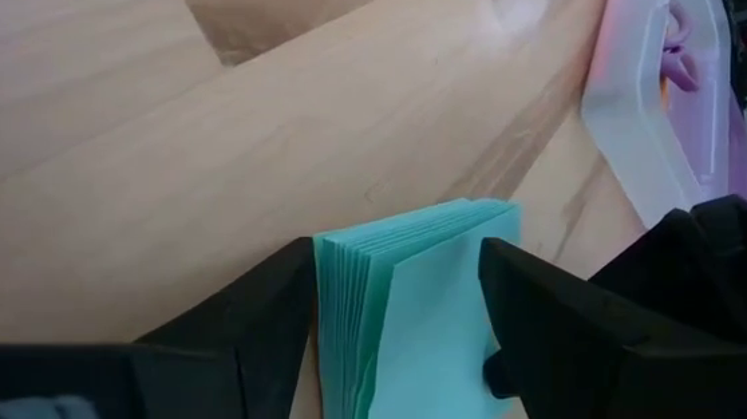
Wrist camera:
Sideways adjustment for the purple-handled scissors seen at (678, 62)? 224 millimeters right
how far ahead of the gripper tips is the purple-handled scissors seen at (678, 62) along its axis 225 millimeters
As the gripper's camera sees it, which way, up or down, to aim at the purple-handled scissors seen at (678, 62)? up
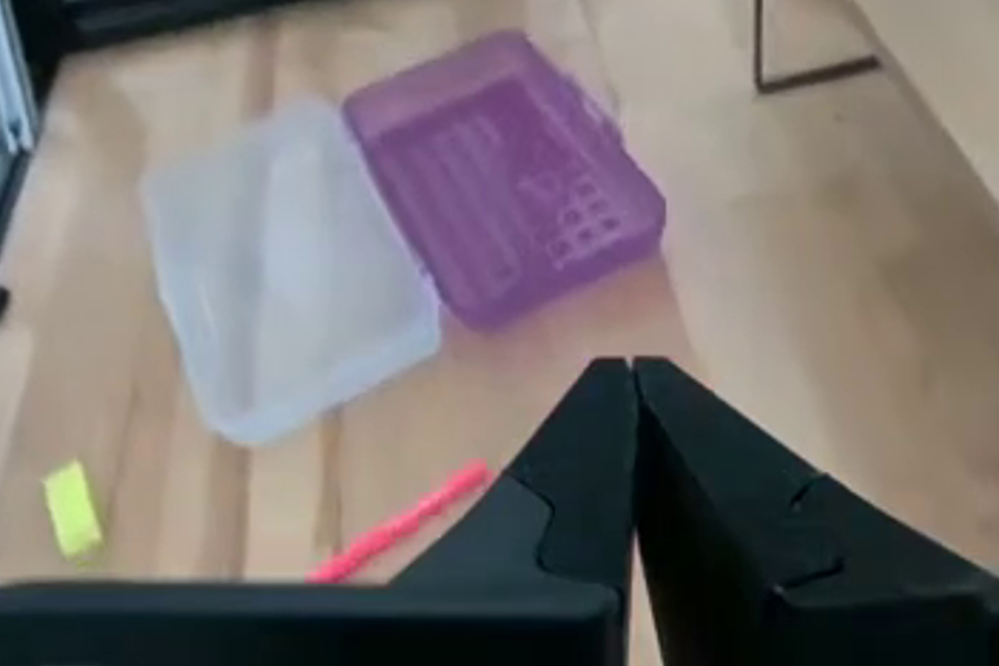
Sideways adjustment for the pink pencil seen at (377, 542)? 85 millimeters left
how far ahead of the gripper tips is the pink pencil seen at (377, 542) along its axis 250 millimeters
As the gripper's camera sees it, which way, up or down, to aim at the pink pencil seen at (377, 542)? down
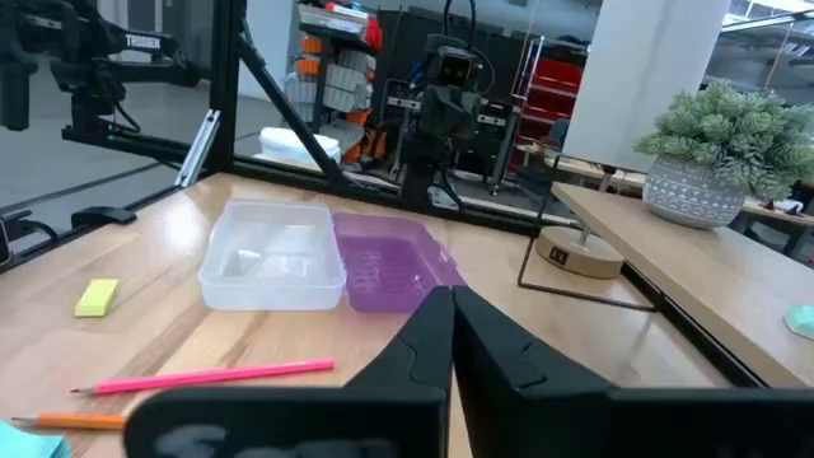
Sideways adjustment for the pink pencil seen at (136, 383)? 195 millimeters left
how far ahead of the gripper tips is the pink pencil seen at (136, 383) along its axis 125 millimeters
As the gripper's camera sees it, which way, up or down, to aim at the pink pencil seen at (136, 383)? down
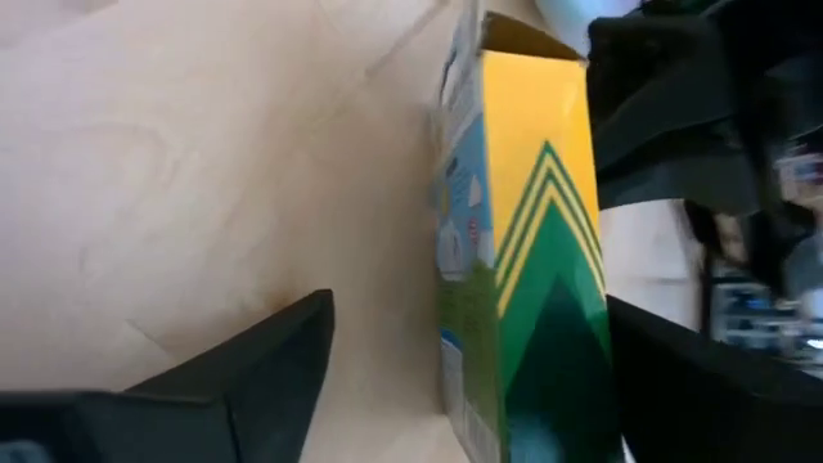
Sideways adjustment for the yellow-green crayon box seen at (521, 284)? 11 millimeters right
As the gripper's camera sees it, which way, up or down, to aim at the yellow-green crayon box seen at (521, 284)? up
